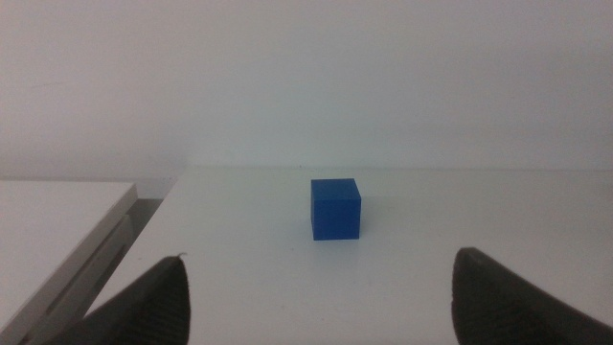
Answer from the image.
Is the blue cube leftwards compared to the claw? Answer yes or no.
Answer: no
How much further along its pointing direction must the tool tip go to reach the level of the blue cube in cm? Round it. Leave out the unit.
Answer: 31
